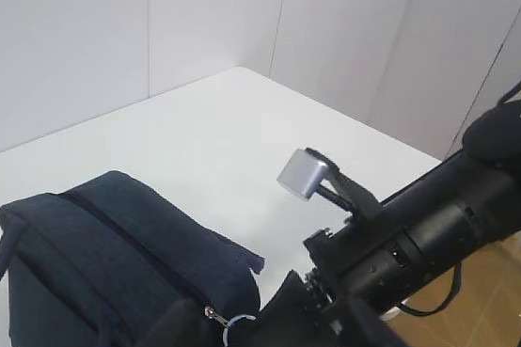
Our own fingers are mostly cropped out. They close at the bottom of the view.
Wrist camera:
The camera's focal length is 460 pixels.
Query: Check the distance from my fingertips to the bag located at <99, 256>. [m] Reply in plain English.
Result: Straight-line range from the fingertips to the bag located at <99, 256>: 0.243 m.
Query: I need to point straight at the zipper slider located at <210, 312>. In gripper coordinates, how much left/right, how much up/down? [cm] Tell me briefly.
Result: It's 3.9 cm left and 10.8 cm down.
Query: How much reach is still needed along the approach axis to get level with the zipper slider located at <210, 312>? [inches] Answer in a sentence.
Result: The fingertips would draw even with the zipper slider located at <210, 312> after a forward move of 6.8 in.
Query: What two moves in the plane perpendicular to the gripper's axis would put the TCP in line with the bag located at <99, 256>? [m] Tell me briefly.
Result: You'd move 0.120 m left and 0.077 m down.
